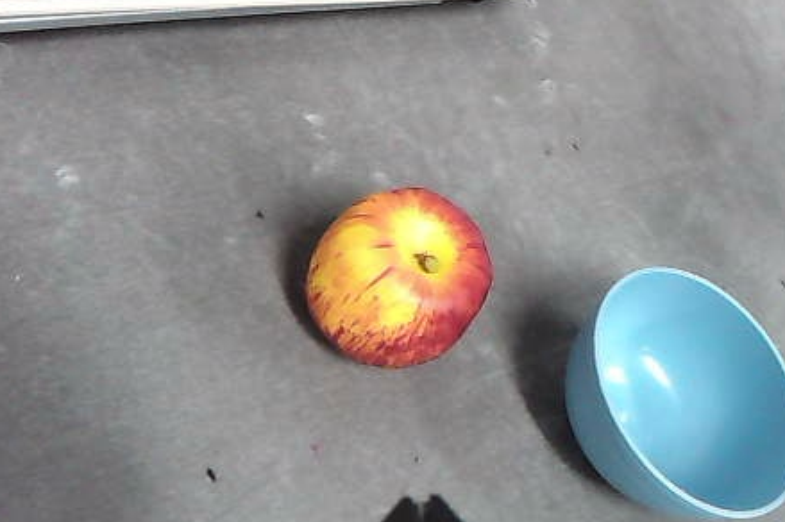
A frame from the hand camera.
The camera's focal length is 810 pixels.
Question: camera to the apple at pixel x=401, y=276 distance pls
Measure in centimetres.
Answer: 31.6 cm, roughly.

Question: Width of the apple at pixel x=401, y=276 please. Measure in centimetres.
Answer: 7.1 cm, roughly.

